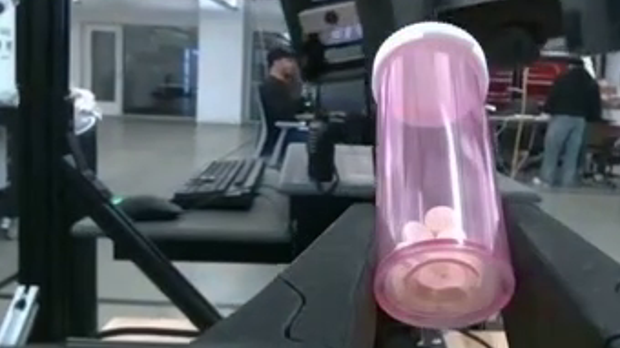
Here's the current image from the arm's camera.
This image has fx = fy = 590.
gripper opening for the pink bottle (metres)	0.02
